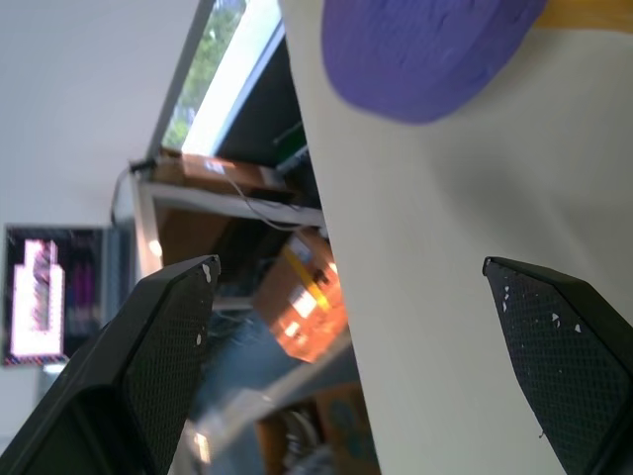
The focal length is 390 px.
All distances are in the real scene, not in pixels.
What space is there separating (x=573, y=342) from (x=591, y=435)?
0.049 ft

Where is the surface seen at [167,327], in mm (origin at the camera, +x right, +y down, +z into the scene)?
(-27, 16, 70)

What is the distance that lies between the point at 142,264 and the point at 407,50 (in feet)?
2.408

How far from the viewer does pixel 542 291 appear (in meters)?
0.078

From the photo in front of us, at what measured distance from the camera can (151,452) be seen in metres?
0.064

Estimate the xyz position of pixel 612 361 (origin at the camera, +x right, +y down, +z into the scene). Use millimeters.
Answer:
(46, 19, 60)

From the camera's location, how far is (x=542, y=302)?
0.255ft

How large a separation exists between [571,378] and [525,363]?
1.5cm

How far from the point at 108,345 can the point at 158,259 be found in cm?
78.4

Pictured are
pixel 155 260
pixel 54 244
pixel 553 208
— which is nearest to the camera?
pixel 553 208

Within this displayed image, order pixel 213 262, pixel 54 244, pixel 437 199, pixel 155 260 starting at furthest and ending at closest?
pixel 54 244, pixel 155 260, pixel 437 199, pixel 213 262

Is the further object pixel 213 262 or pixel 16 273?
pixel 16 273

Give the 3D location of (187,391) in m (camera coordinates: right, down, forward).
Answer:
(-0.026, 0.030, 0.078)

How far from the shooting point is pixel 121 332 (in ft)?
0.207

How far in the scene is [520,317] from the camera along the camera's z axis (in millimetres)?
85

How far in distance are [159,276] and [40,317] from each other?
3.674ft

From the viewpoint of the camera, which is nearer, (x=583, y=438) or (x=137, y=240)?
(x=583, y=438)

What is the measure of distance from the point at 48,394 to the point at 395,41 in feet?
0.506

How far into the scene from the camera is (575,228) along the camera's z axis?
0.140m

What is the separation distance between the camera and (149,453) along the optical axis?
0.208 ft

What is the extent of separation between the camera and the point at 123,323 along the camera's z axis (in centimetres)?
6.5

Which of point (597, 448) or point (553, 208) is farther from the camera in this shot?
point (553, 208)

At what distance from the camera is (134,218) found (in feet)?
2.694
